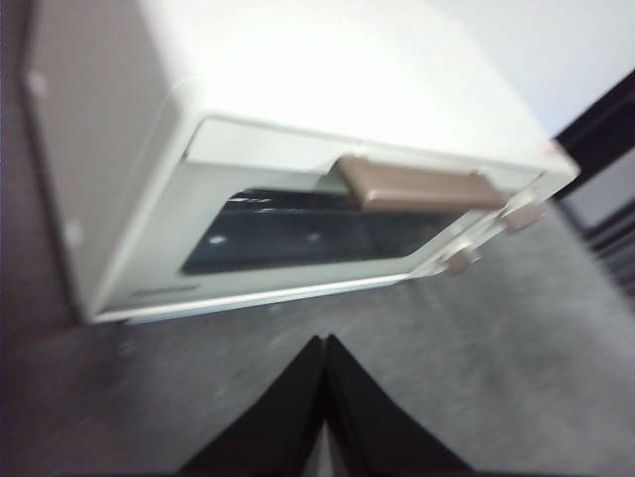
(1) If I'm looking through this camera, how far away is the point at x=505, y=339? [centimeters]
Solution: Close to 56.4 cm.
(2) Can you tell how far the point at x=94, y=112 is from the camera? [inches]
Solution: It's about 9.0 in away.
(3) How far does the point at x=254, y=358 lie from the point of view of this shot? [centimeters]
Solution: Somewhere near 34.9 cm.
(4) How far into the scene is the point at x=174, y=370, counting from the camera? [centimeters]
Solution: About 30.9 cm from the camera.
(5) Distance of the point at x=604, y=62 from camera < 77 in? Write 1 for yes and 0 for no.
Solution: 1
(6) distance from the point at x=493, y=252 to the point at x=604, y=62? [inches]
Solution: About 30.5 in.
